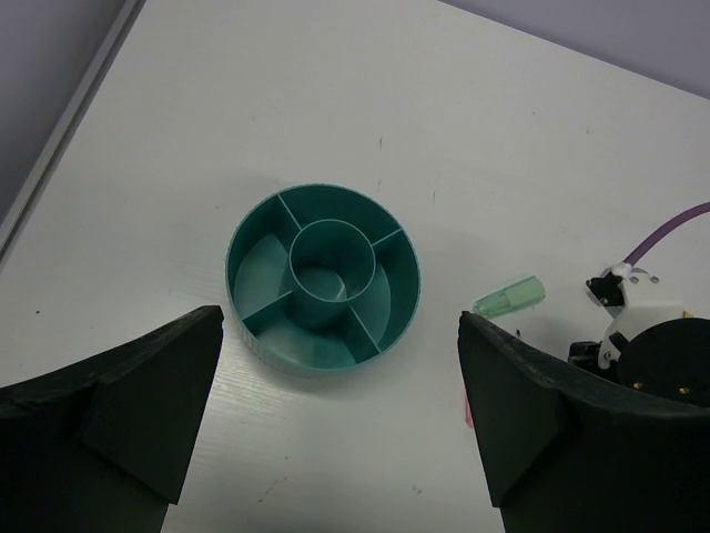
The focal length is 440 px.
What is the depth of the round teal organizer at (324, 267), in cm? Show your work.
Physical size ≈ 16.1 cm
Edges: (323, 184), (323, 370)
Apparent size = 370 - 184 = 186 px
Distance from the camera = focal length × physical size / apparent size = 440 × 16.1 / 186 = 38.1 cm
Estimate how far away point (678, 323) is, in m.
0.232
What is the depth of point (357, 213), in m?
0.369
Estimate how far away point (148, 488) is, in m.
0.098
